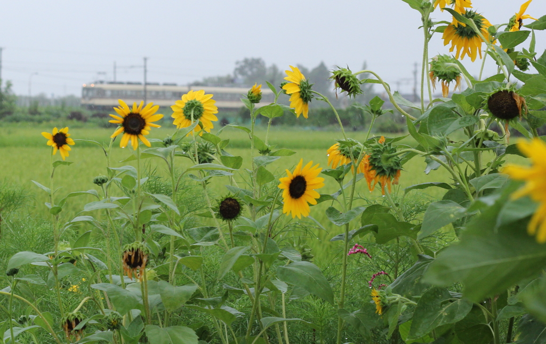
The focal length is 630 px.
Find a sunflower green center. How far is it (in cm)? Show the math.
Position in the image: (467, 28)
Endpoints: (459, 37), (479, 14)
Apparent size = √((479 - 459)² + (37 - 14)²) = 30 px
Physical size ≈ 7.9 cm
Depth = focal length × physical size / apparent size = 630 × 7.9 / 30 = 165.9 cm
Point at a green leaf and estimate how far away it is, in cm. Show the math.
Position in the image: (436, 312)
Endpoints: (407, 337), (463, 298)
Apparent size = √((463 - 407)² + (337 - 298)²) = 68 px
Physical size ≈ 15.1 cm
Depth = focal length × physical size / apparent size = 630 × 15.1 / 68 = 139.9 cm
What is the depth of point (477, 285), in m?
0.823
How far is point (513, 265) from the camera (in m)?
0.818
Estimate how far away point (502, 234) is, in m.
0.831
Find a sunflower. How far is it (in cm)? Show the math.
Position in the image: (300, 189)
Endpoints: (292, 218), (311, 161)
Apparent size = √((311 - 292)² + (218 - 161)²) = 60 px
Physical size ≈ 14.2 cm
Depth = focal length × physical size / apparent size = 630 × 14.2 / 60 = 149.1 cm
